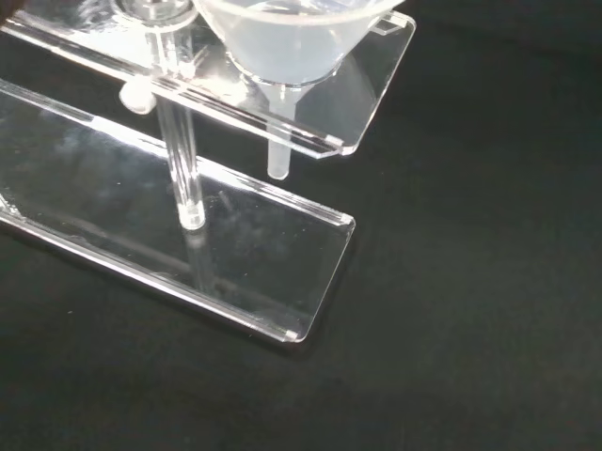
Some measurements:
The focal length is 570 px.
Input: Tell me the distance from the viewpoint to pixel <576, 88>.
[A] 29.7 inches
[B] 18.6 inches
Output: B
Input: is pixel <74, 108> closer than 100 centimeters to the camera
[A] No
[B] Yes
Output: B
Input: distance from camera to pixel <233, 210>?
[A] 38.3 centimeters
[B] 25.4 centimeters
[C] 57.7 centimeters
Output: A
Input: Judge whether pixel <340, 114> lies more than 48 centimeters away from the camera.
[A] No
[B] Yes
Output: A
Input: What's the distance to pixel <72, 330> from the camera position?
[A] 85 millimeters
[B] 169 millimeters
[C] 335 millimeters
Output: C
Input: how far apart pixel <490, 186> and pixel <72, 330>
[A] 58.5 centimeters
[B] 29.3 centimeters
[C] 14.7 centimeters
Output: B
